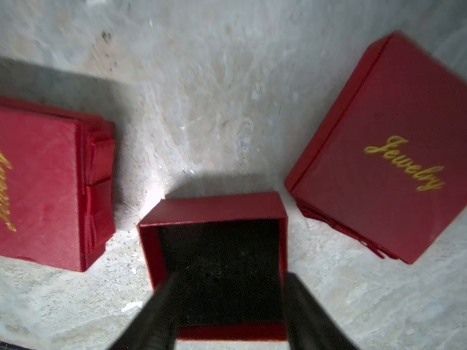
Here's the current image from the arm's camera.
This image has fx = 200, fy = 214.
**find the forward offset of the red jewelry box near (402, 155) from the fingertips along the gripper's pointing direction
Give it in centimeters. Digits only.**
3.2

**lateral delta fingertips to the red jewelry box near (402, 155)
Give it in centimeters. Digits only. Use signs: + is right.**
8.9

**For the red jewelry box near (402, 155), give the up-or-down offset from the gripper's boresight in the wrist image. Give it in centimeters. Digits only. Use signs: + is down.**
-5.0

